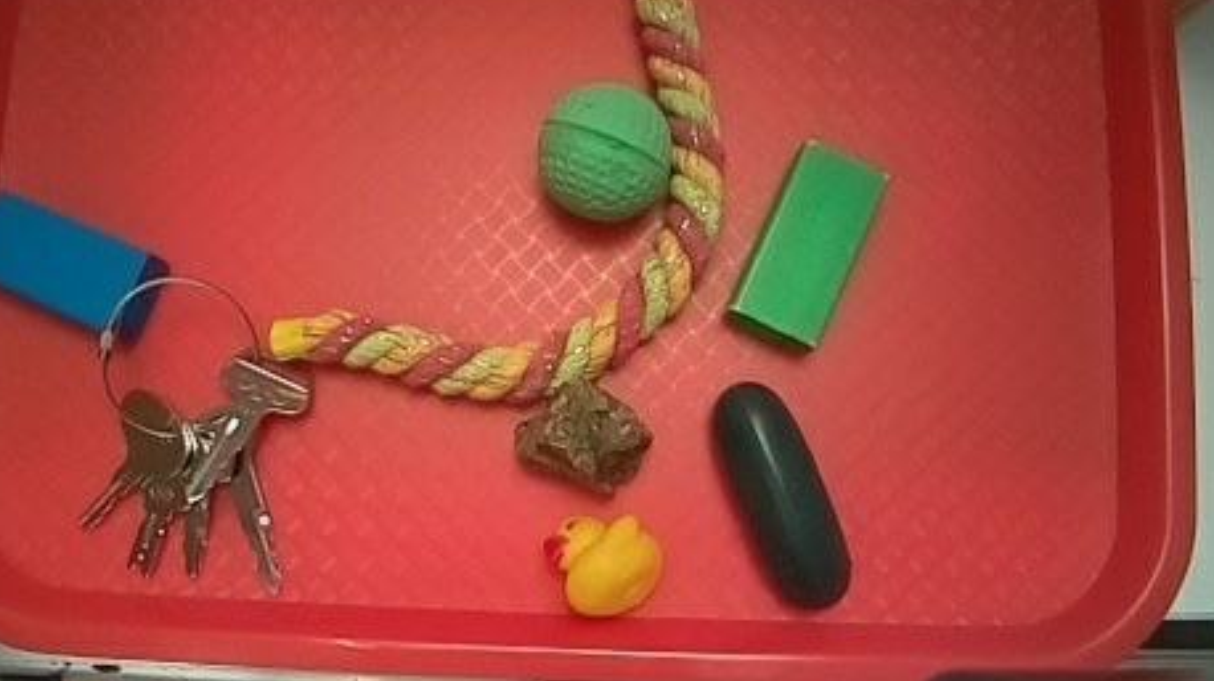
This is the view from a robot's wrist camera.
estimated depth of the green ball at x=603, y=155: 0.255m.
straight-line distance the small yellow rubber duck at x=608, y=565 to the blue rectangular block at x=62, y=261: 0.202m.
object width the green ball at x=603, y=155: 0.039m.
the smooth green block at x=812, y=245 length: 0.064m.
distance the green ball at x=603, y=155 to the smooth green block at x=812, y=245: 0.073m.
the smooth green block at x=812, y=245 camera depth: 0.273m.
